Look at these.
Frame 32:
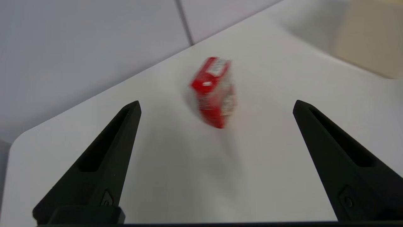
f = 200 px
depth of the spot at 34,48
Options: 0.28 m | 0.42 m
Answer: 0.28 m
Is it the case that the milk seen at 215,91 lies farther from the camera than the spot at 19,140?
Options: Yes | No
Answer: No
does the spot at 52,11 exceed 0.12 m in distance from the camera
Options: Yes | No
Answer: Yes
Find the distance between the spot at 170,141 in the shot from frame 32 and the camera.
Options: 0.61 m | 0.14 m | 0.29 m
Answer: 0.29 m
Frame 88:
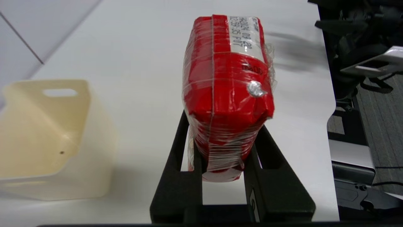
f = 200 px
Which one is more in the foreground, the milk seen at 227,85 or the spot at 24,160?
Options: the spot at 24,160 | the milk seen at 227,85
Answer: the milk seen at 227,85
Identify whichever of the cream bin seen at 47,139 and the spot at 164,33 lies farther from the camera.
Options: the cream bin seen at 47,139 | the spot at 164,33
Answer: the spot at 164,33
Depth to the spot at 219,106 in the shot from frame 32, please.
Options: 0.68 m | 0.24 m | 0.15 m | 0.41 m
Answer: 0.24 m
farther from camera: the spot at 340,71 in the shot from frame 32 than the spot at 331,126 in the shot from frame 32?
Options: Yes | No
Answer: Yes
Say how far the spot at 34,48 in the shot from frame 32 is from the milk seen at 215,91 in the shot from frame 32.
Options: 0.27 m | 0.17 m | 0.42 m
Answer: 0.27 m
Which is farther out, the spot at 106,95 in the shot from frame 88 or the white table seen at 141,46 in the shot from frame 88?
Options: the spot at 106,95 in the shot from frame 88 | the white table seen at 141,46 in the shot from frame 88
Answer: the white table seen at 141,46 in the shot from frame 88
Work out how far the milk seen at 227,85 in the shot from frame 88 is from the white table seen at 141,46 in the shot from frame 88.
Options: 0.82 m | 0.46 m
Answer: 0.46 m
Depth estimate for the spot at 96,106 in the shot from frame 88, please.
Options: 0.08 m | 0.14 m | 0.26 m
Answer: 0.26 m
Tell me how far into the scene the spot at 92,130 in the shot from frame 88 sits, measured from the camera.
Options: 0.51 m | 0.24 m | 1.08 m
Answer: 0.24 m
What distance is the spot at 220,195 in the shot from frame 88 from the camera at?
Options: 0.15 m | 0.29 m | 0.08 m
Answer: 0.29 m
